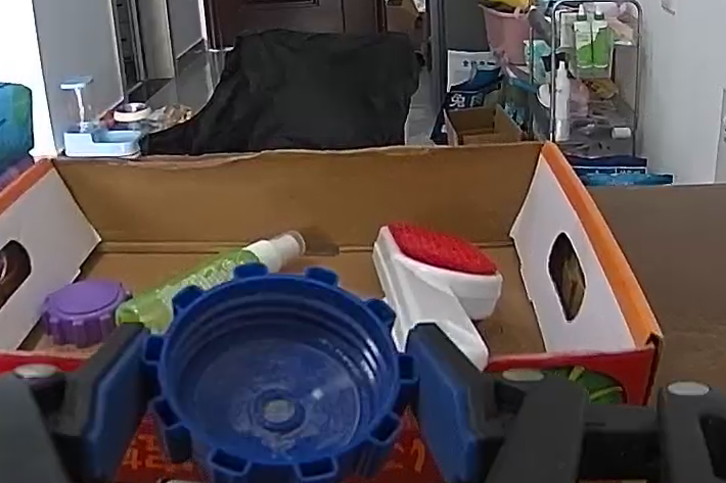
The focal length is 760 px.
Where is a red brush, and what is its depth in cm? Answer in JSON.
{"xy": [440, 250], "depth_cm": 35.5}
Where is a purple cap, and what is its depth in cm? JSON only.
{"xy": [76, 309], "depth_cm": 40.8}
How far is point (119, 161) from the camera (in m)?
0.493
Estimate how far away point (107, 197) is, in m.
0.500
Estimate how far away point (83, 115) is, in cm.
293.6
